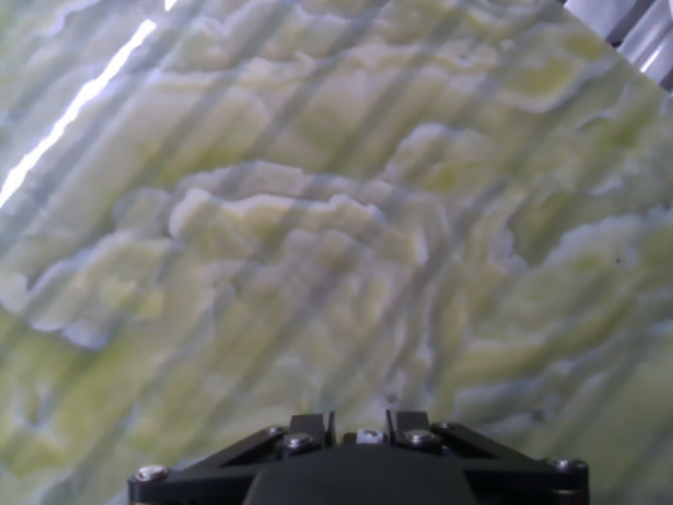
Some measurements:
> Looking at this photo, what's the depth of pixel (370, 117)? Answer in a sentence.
Seen from the camera, pixel (370, 117) lies at a depth of 34.6 cm.
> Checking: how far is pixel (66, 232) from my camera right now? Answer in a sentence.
Pixel (66, 232) sits 35.7 cm from the camera.
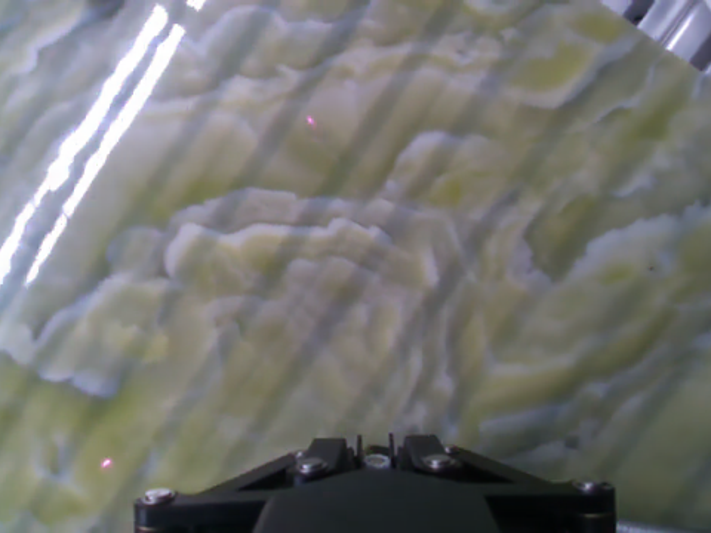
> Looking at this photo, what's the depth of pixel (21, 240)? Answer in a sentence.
Seen from the camera, pixel (21, 240) lies at a depth of 36.7 cm.
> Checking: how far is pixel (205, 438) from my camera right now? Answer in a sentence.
Pixel (205, 438) sits 35.6 cm from the camera.
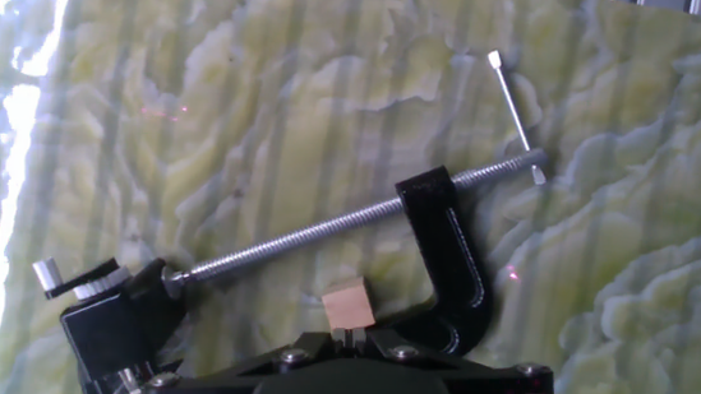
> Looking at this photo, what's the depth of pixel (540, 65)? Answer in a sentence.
Seen from the camera, pixel (540, 65) lies at a depth of 39.9 cm.
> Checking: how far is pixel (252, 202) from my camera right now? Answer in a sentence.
Pixel (252, 202) sits 40.2 cm from the camera.
